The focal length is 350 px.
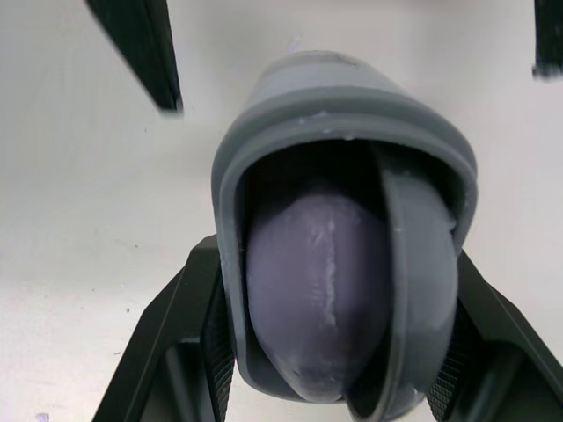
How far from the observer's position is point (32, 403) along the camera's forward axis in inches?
5.60

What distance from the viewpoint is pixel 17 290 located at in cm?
13.4

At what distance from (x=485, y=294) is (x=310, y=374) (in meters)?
0.037

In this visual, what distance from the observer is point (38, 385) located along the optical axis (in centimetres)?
14.0

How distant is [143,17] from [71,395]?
15.1cm

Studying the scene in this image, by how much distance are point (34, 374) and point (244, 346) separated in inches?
4.95

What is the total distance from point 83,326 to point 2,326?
3.0cm

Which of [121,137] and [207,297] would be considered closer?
[207,297]

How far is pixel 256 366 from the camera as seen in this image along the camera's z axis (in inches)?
2.72

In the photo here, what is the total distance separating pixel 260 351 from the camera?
0.068 meters

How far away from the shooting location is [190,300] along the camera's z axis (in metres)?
0.062

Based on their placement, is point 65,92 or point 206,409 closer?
point 206,409

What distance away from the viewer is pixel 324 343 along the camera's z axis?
0.055 m

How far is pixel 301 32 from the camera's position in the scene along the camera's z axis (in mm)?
127

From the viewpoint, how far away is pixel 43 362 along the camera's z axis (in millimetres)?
139

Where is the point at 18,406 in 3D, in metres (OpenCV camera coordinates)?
(-0.111, 0.082, 0.143)

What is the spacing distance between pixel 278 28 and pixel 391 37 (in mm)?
43

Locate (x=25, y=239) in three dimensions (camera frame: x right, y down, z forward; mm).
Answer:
(-101, 11, 132)

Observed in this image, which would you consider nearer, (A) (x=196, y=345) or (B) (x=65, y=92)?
(A) (x=196, y=345)

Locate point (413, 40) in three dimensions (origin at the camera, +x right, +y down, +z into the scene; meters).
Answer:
(0.049, -0.064, 0.128)

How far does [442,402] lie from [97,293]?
0.130m
